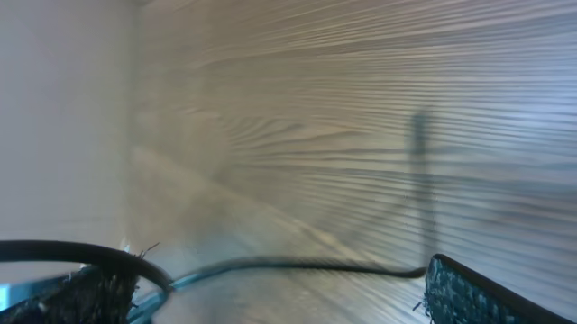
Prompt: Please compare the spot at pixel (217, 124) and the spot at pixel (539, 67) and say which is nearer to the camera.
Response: the spot at pixel (539, 67)

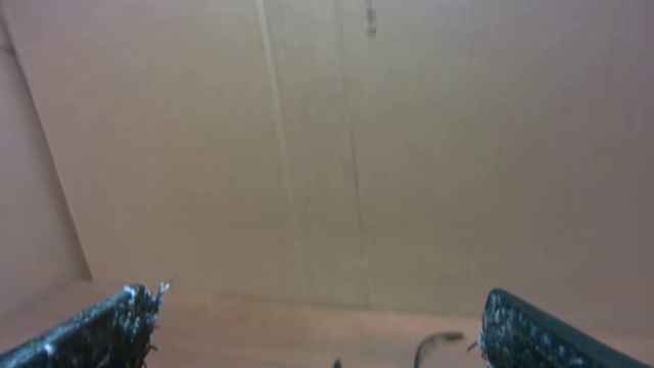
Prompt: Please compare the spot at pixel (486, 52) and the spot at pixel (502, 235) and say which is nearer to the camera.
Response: the spot at pixel (486, 52)

